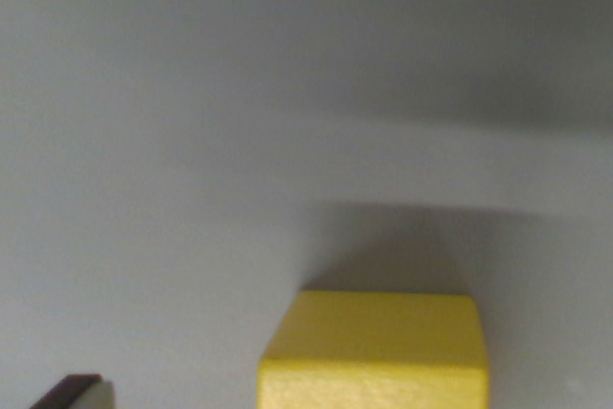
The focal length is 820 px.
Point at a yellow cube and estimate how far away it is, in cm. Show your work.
Location: (345, 352)
Endpoints: (266, 351), (484, 351)
Size in the image = 484 - 266 = 218 px
True size ≈ 4.2 cm
Distance from the camera = focal length · true size / size in the image = 820 · 4.2 / 218 = 15.8 cm
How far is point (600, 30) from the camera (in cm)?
18.5
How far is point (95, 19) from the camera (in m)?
0.19
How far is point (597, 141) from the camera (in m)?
0.19
